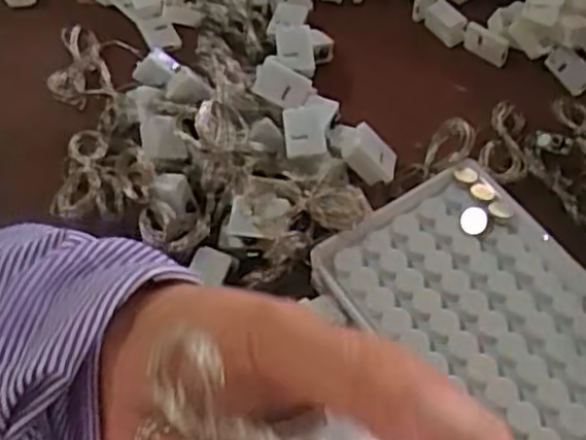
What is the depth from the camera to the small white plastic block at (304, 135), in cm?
36.3
